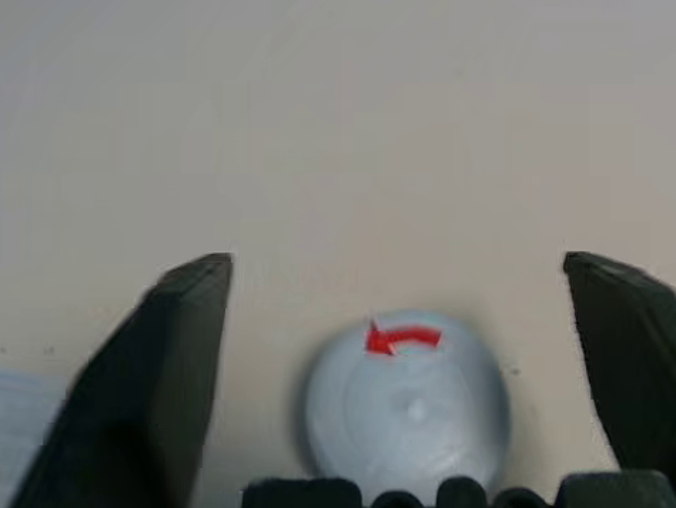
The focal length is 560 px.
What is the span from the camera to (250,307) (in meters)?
0.18

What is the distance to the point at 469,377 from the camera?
0.498 ft

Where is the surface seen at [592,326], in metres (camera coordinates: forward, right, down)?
(0.107, 0.049, 0.014)

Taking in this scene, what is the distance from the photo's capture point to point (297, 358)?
170 mm

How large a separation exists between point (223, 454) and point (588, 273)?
0.10m

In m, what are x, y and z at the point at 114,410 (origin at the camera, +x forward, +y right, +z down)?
(0.075, -0.029, 0.020)

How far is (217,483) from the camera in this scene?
149 mm

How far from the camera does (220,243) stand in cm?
20.0

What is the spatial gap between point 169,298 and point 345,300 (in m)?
0.09

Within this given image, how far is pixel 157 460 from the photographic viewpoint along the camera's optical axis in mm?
77

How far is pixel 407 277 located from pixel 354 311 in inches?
0.82

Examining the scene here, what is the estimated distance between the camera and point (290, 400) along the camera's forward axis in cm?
16.2

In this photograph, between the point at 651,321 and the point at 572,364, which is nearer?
the point at 651,321

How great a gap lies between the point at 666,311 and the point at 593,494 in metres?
0.04

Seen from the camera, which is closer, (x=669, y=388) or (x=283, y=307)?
(x=669, y=388)

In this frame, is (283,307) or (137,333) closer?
(137,333)

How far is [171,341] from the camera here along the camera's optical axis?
0.286ft
